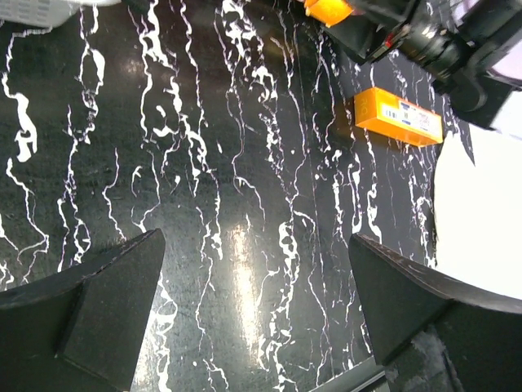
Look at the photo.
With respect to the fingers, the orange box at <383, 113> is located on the right.
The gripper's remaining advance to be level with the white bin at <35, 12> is 16.3 cm.
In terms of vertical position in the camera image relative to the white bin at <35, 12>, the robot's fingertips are further down.
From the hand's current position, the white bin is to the left.
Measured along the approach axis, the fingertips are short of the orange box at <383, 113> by 30.5 cm.
